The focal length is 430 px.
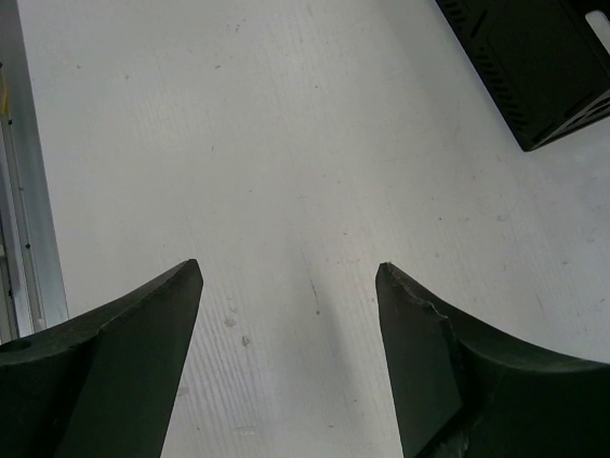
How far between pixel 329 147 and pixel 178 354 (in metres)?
0.191

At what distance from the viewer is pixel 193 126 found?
29.2 centimetres

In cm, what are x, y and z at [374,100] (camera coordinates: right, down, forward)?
(4.8, -8.9, 29.0)

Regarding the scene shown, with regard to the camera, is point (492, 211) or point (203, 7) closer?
point (492, 211)

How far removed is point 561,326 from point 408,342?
0.658 feet

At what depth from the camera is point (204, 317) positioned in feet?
0.873

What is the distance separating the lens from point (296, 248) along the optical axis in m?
0.273

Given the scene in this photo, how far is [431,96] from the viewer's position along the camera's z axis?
0.950 ft

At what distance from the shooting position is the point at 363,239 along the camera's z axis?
272 mm

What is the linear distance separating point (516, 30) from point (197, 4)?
0.220 metres

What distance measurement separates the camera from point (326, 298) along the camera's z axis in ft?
0.872

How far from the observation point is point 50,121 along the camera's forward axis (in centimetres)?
29.7

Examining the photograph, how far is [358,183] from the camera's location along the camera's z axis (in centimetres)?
27.9

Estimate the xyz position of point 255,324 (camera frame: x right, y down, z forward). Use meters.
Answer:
(-0.031, 0.059, 0.264)

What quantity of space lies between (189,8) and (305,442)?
0.308 metres

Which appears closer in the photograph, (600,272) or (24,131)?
(600,272)

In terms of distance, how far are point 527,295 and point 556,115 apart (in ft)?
0.355

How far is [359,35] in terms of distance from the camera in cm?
30.1

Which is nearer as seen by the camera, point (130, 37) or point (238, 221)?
point (238, 221)

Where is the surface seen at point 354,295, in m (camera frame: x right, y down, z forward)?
(0.031, 0.041, 0.266)

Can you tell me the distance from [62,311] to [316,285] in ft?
0.543
